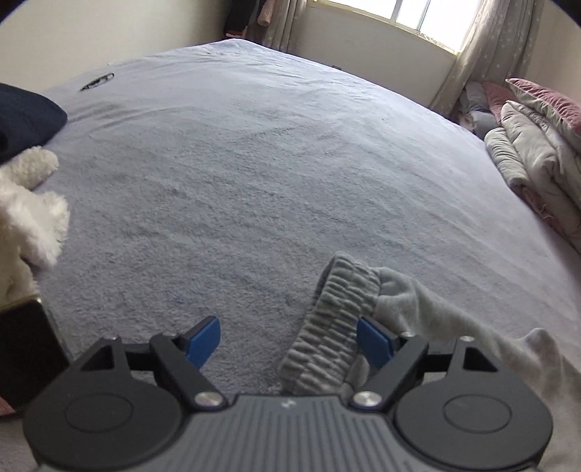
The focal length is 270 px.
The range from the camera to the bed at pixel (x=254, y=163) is 32.8 cm.
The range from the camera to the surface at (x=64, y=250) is 17.9 cm.
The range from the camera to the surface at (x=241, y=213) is 25.8 cm.
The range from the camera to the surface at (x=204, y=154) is 31.5 cm.
